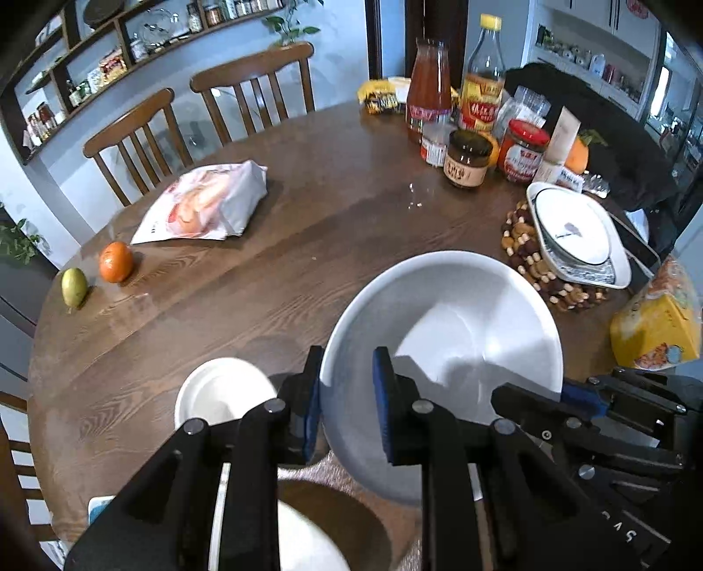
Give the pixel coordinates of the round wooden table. (308, 246)
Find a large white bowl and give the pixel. (448, 334)
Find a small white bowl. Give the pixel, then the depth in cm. (220, 391), 17.5 cm
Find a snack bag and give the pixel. (202, 202)
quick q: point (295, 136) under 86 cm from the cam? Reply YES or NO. YES
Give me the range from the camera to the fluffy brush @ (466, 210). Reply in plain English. I don't see the fluffy brush anywhere in the frame.
